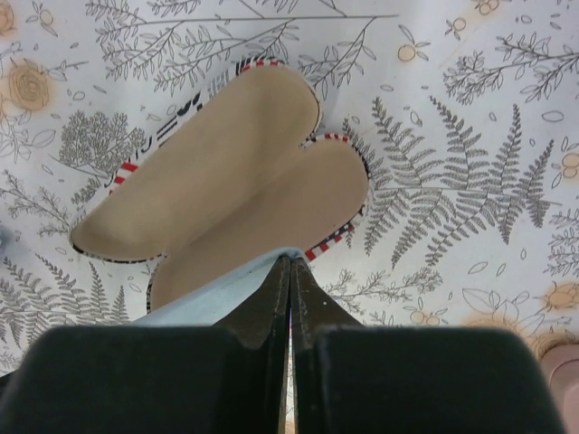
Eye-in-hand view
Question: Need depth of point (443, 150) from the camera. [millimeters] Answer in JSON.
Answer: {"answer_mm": 196}

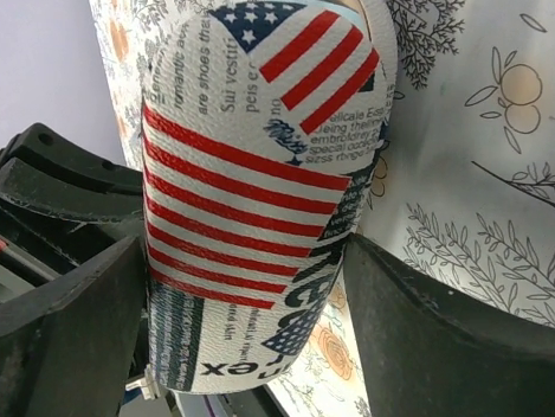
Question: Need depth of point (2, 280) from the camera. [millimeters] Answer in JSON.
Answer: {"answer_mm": 195}

